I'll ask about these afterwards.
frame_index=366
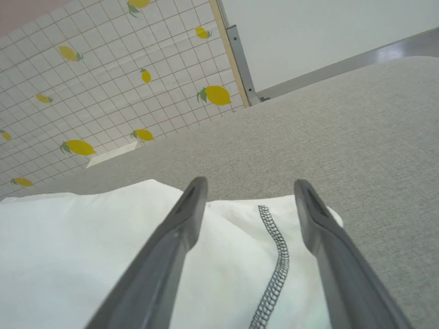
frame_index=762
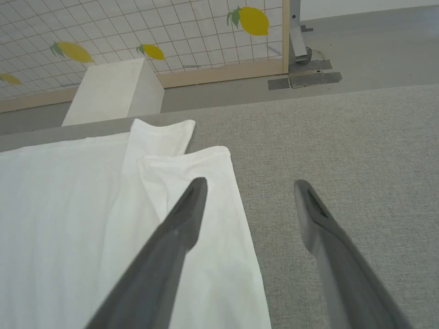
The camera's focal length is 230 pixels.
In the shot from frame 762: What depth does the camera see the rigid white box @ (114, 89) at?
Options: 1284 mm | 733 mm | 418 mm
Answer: 733 mm
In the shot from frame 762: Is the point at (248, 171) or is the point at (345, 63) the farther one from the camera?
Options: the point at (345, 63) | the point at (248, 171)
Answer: the point at (345, 63)
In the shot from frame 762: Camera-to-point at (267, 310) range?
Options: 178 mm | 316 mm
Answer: 178 mm
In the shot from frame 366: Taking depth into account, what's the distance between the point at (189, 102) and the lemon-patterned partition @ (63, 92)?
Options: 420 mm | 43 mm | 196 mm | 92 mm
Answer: 420 mm
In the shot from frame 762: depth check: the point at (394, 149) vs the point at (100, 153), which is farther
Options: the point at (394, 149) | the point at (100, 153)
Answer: the point at (100, 153)
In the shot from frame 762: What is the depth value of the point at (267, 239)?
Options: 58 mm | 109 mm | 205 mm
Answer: 205 mm
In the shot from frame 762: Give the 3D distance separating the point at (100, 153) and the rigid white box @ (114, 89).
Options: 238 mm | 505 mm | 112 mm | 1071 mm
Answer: 505 mm
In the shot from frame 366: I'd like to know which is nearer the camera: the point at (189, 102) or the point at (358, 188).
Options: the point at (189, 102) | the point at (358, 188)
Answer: the point at (358, 188)
